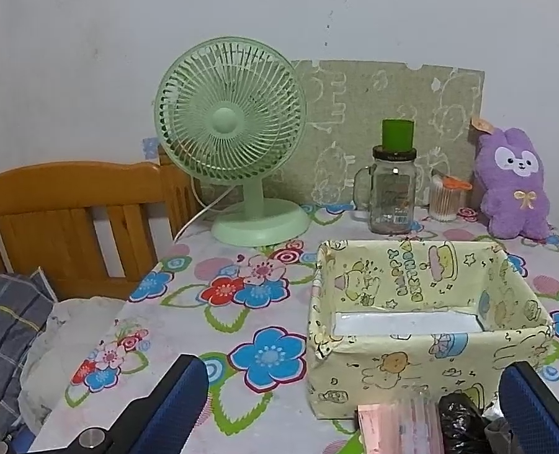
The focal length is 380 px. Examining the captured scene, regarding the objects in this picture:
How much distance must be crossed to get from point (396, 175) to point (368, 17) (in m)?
0.30

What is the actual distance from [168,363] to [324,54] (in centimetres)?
56.4

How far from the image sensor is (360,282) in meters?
0.39

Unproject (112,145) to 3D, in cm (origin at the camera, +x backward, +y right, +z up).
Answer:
(-77.6, -37.3, 18.0)

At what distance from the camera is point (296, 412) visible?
30.8 cm

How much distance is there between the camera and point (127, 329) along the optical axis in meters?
0.43

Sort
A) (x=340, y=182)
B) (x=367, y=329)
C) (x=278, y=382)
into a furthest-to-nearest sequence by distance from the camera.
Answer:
(x=340, y=182) → (x=367, y=329) → (x=278, y=382)

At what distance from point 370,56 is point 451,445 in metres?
0.63

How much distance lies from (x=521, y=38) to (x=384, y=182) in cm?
41.0

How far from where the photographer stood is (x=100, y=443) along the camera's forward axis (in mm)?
68

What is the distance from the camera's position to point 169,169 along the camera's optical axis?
0.73m

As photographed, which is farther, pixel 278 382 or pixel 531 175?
pixel 531 175

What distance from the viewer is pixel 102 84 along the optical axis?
72.3 centimetres

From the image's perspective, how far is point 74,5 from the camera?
0.65 metres

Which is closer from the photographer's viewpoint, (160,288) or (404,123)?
(160,288)

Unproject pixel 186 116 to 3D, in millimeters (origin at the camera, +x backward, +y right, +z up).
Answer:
(-502, -132, 151)

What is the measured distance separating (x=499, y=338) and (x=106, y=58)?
0.83 meters

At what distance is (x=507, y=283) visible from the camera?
0.31 m

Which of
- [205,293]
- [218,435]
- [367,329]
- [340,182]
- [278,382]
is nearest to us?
[218,435]

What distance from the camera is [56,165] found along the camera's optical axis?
78.1 cm

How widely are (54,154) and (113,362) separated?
64.5cm

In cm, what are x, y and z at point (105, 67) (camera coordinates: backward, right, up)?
(-70.8, -38.5, 33.7)

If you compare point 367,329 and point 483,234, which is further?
point 483,234
